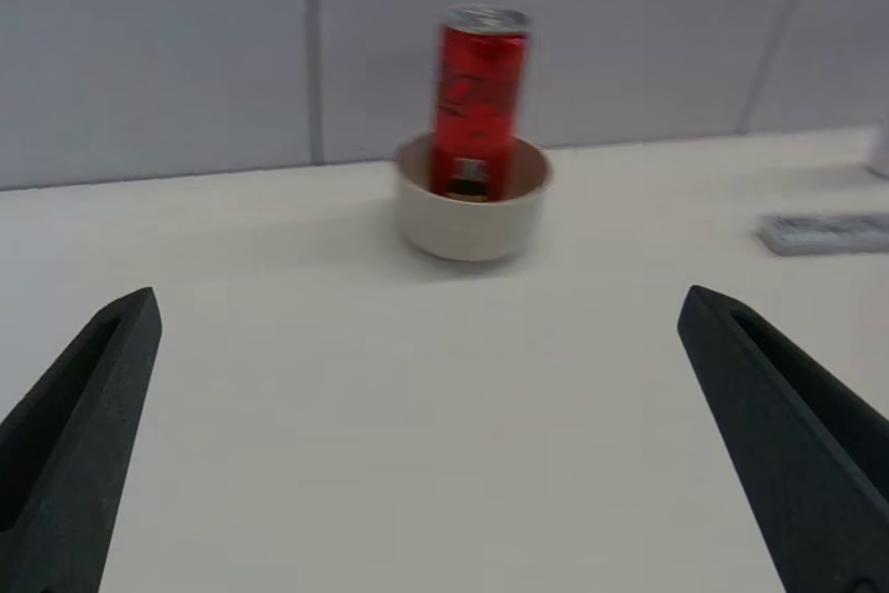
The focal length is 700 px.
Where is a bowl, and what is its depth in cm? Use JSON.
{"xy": [471, 224], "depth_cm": 46.7}
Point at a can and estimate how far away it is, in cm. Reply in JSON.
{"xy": [480, 82], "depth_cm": 44.3}
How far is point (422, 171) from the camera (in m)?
0.524
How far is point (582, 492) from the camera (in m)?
0.361
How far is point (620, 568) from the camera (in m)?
0.331
